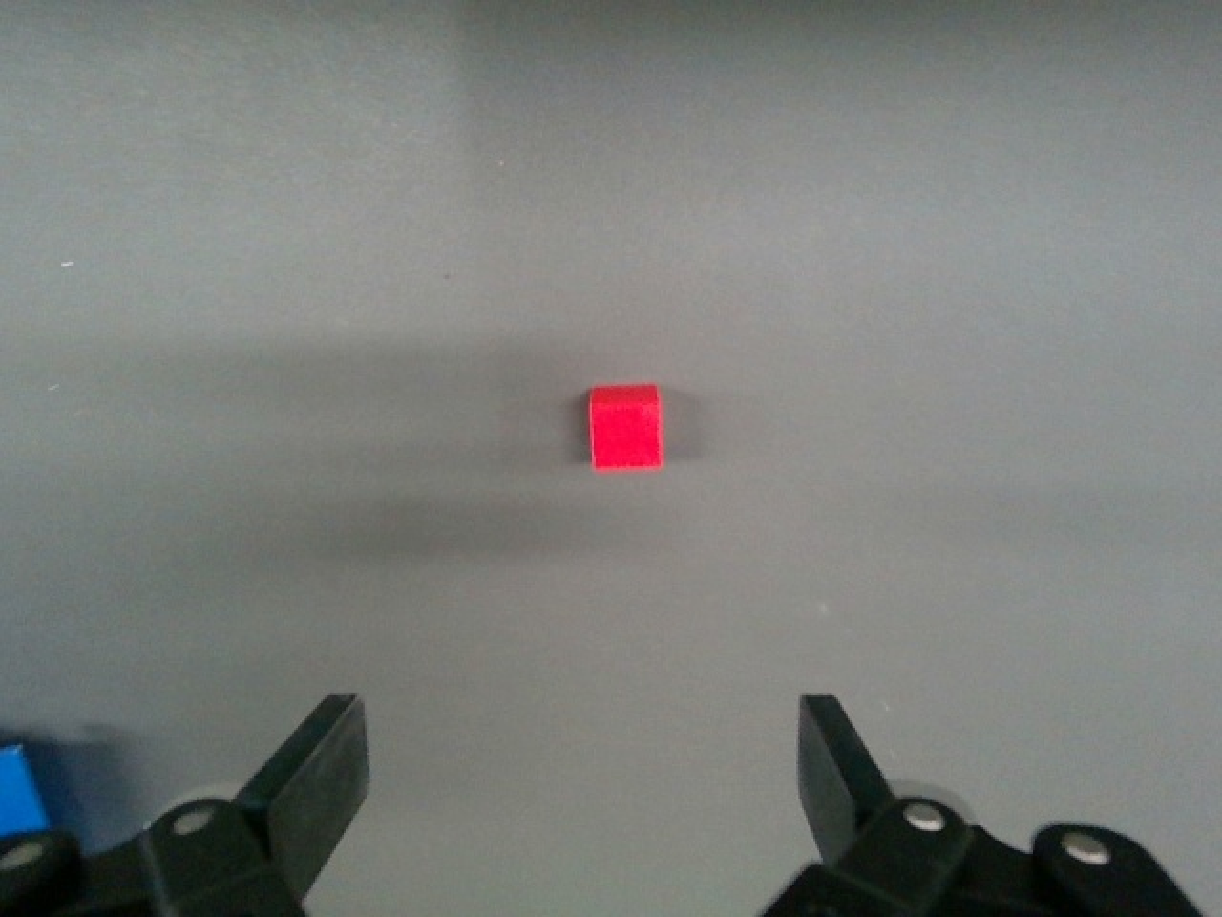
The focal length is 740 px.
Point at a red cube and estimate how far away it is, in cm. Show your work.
Pixel: (625, 411)
Edge pixels: (626, 386), (626, 470)
Size in pixels = 470 - 386 = 84 px
Real size ≈ 4.4 cm
Distance from the camera = focal length × real size / size in pixels = 740 × 4.4 / 84 = 38.8 cm
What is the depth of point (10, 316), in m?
0.387
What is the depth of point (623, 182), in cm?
36.6
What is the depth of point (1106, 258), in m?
0.376
